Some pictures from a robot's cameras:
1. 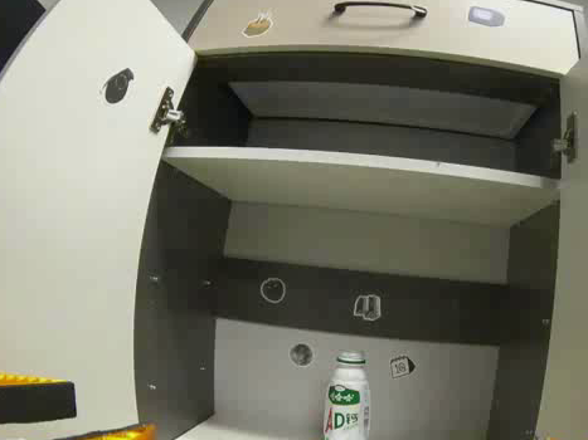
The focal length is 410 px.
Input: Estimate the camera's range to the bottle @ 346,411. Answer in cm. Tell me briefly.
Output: Looks like 45.7 cm.
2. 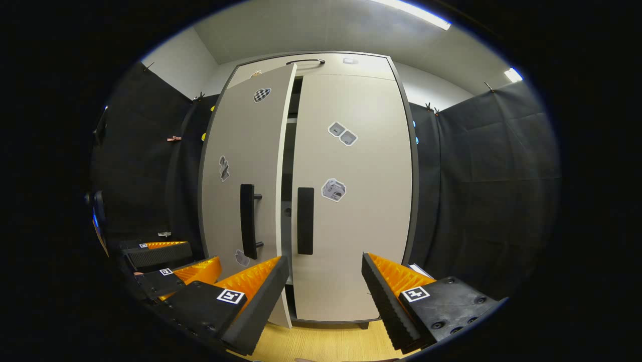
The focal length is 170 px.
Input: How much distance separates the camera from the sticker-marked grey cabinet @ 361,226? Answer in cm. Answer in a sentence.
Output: The camera is 29.1 cm from the sticker-marked grey cabinet @ 361,226.
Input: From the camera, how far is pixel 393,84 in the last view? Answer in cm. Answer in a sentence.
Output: I'd say 29.8 cm.
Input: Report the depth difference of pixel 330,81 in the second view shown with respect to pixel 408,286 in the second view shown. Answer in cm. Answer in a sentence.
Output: Pixel 330,81 in the second view shown is farther by 22.9 cm.
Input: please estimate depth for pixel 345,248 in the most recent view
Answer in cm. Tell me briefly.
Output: Estimated at 28.9 cm.
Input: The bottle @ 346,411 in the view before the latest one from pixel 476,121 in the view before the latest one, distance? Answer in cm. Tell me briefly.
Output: Looks like 53.5 cm.
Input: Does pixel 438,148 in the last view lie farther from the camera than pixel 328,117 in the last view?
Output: yes
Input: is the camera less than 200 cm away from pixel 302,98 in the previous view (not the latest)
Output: yes
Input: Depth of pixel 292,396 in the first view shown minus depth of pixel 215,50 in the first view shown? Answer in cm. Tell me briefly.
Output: 13.9 cm more distance.
